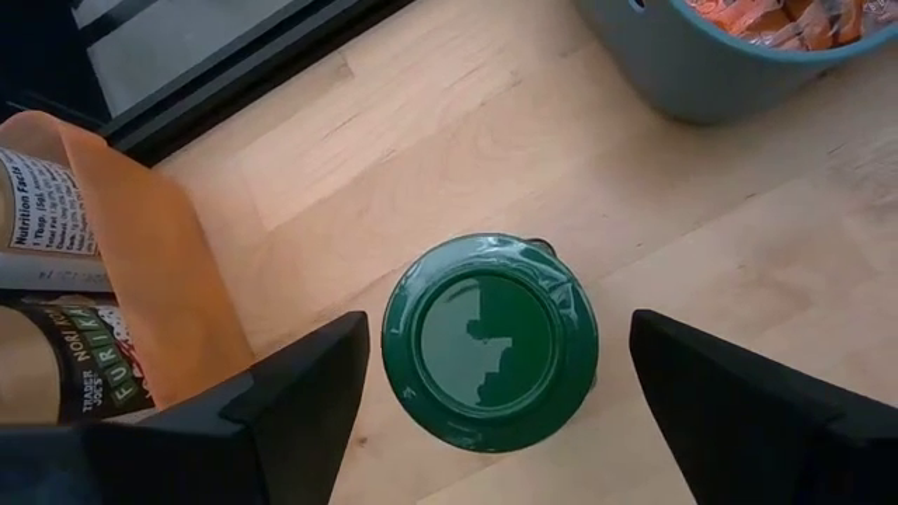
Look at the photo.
Suppose the picture is rotated 270 degrees counterclockwise. Is the orange bin located at (141,267) then in the top or bottom half?
top

Is the orange bin located at (141,267) closer to the image's right edge than to its left edge?
no

